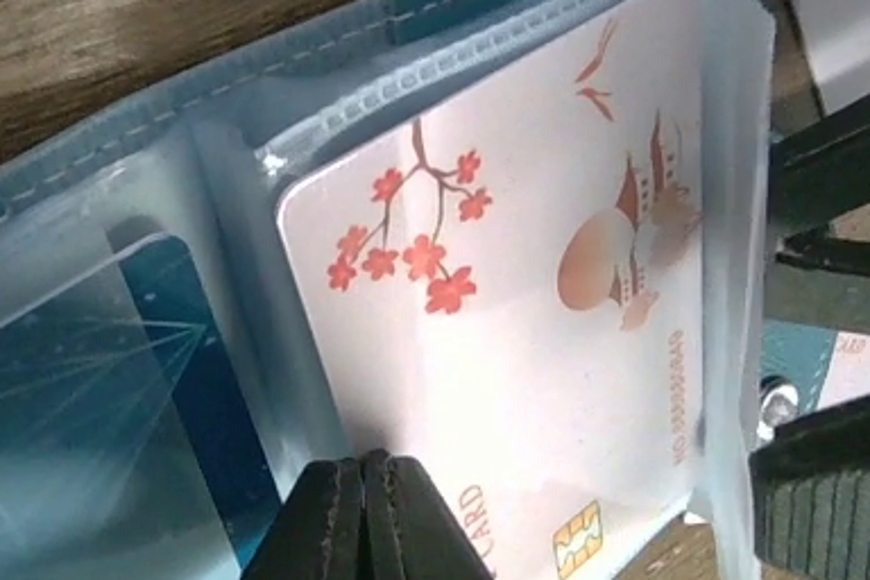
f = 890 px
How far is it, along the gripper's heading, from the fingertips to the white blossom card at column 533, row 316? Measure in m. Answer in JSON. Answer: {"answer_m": 0.007}
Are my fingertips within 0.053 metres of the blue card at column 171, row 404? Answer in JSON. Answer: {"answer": true}
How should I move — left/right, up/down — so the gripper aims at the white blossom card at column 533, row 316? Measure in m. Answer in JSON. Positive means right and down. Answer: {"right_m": 0.018, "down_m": -0.020}
